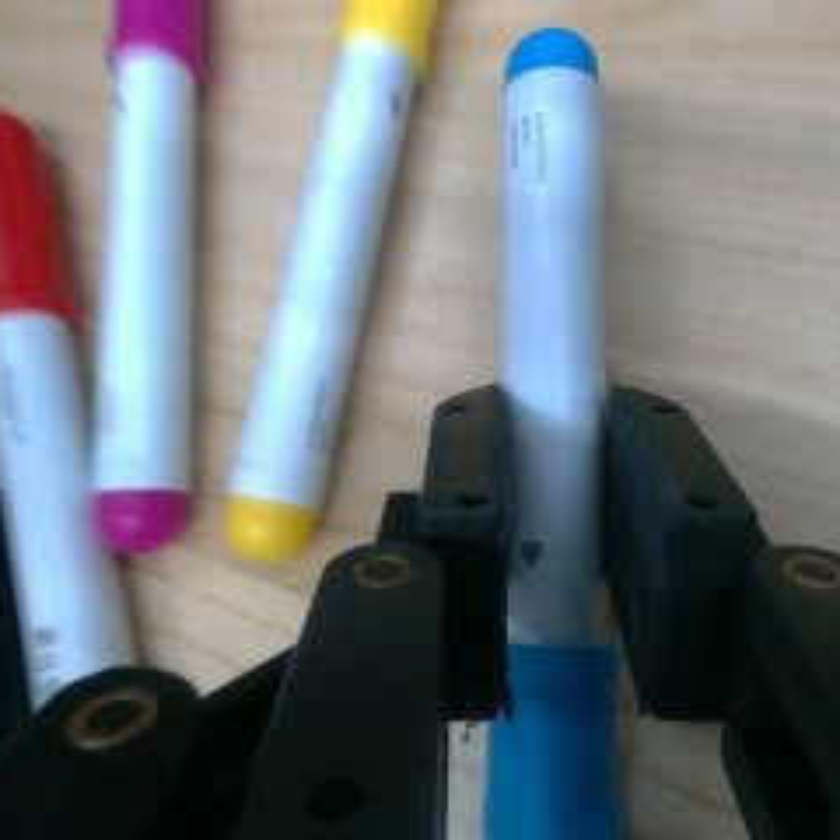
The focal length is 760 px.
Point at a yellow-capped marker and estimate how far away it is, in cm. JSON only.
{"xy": [292, 428], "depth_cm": 12.2}
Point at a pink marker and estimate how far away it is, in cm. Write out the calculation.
Location: (141, 407)
Endpoints: (105, 274), (189, 277)
Size in pixels = √((189 - 105)² + (277 - 274)²) = 84 px
Physical size ≈ 1.4 cm
Distance from the camera = focal length × physical size / size in pixels = 760 × 1.4 / 84 = 12.7 cm
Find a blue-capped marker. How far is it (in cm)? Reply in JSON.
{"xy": [547, 796], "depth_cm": 8.5}
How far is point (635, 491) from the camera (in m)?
0.085
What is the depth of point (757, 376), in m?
0.124
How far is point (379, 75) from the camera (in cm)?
13.3
